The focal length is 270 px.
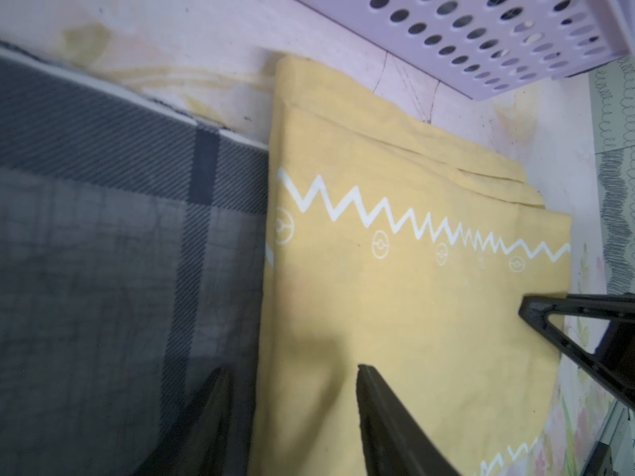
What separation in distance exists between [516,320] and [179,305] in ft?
0.77

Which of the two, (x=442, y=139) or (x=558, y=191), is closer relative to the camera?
(x=442, y=139)

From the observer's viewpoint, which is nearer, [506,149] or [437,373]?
[437,373]

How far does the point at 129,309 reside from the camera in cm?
6.8

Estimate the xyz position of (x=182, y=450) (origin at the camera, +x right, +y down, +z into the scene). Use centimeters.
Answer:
(-3.1, 4.5, 5.9)

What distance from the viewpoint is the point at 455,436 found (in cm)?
15.5

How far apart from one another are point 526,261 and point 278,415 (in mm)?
218

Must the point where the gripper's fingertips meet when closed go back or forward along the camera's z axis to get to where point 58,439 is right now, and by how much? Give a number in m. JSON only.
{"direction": "back", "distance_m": 0.038}

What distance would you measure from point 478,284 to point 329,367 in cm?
12.2

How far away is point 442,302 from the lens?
14.7 centimetres

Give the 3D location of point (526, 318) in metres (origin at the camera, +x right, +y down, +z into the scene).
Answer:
(0.154, 0.056, 0.214)

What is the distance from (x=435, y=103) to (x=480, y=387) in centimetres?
17.4

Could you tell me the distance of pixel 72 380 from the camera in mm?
60

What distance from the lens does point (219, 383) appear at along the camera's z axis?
82mm

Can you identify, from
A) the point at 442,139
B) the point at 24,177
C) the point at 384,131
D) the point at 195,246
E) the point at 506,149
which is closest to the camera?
the point at 24,177

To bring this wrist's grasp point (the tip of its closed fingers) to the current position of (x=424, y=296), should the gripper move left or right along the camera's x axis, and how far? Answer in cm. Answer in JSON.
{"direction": "right", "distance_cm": 6.0}

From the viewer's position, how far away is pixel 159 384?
7.4 centimetres

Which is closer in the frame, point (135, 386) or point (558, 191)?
point (135, 386)

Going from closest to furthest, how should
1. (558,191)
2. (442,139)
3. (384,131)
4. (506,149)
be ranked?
(384,131) → (442,139) → (506,149) → (558,191)

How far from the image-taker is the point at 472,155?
186 mm

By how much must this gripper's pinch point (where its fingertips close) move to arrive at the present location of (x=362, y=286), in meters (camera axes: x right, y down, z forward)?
(0.026, -0.030, 0.014)

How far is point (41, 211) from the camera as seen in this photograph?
2.21 inches

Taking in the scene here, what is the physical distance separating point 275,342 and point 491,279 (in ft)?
0.53

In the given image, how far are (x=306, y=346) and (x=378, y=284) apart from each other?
0.04m

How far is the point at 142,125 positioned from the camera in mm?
70

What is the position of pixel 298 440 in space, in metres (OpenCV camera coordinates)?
(-0.007, 0.062, 0.088)

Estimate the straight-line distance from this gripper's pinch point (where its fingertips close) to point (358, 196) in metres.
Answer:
0.07
